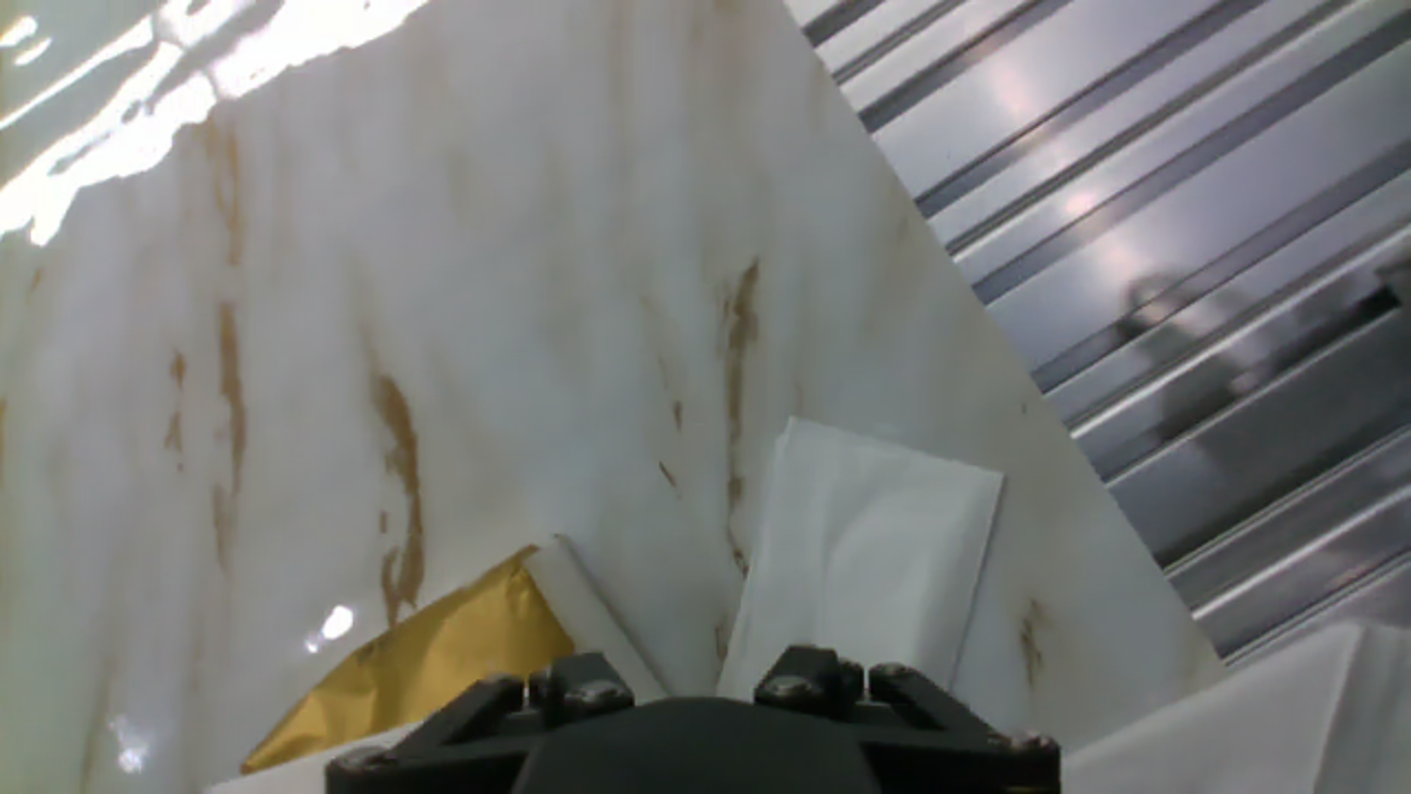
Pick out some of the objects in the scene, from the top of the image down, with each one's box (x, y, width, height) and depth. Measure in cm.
1. white paper sheet: [719, 419, 284, 280], 37.2 cm
2. gold foil packet: [240, 547, 335, 227], 33.5 cm
3. white paper sheet: [1063, 624, 348, 170], 34.5 cm

